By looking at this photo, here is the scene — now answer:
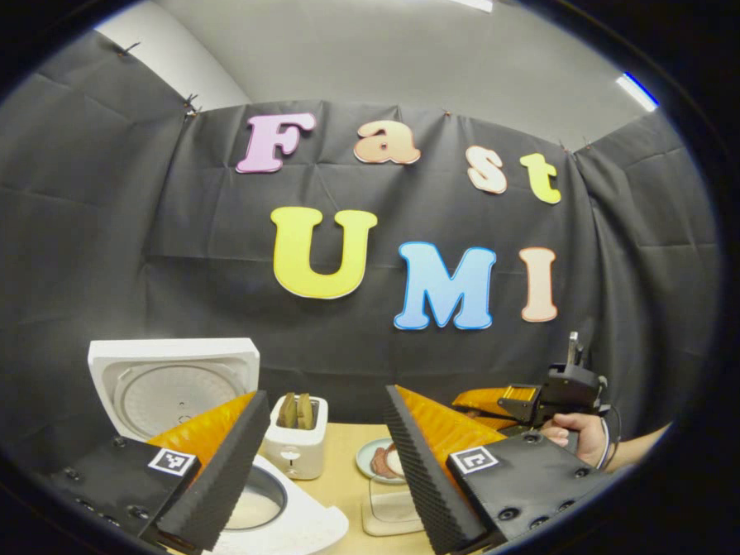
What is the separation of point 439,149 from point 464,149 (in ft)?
0.389

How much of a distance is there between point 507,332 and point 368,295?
1.871 ft

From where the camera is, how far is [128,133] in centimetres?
51.8

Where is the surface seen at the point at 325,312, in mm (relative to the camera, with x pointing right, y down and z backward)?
(-147, 132, -861)

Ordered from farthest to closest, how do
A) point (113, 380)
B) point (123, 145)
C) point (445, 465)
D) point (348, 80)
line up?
point (348, 80), point (123, 145), point (113, 380), point (445, 465)

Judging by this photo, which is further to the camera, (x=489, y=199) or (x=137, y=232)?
(x=489, y=199)

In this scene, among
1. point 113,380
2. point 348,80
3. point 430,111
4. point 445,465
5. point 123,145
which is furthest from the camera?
point 348,80

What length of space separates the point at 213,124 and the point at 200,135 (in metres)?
0.087

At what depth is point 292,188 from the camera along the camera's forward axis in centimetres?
88.5

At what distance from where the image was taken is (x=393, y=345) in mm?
875

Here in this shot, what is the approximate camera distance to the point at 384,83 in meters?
1.781

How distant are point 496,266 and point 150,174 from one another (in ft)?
4.648

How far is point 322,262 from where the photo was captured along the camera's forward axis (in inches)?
34.57

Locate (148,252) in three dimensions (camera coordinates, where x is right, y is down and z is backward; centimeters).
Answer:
(-84.0, -11.3, -74.5)

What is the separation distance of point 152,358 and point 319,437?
1.276 ft

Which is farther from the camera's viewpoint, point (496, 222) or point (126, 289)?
point (496, 222)

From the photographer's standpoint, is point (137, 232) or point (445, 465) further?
point (137, 232)

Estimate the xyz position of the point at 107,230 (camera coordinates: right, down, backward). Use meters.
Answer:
(-0.845, -0.185, -0.529)

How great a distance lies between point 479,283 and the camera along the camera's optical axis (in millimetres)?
917

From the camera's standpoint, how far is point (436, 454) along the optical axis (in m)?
0.078

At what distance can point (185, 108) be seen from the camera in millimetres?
804

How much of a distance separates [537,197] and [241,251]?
4.113 ft

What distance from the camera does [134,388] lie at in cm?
20.9
